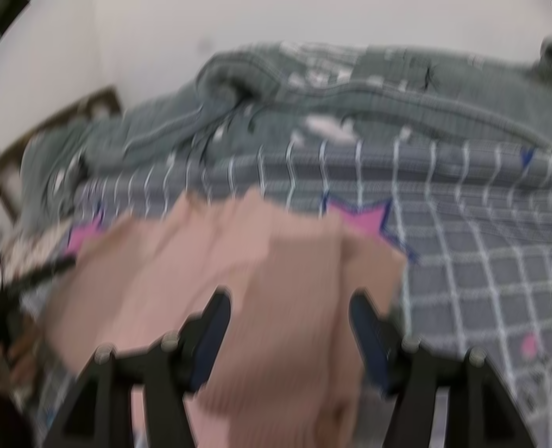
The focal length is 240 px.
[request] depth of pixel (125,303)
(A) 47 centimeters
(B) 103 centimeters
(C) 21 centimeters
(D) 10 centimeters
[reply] C
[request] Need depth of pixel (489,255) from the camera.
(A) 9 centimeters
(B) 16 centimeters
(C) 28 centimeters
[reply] B
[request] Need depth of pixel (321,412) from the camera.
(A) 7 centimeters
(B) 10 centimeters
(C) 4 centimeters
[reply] B
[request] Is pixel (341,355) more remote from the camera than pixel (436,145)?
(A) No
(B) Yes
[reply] A
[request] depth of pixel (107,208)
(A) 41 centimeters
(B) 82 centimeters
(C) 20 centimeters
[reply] A
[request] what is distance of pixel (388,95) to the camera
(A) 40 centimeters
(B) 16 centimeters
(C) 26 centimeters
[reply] C
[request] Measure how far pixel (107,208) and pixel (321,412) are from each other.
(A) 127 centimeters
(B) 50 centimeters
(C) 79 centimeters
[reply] B
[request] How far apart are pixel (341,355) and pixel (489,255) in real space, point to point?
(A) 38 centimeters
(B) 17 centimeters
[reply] B
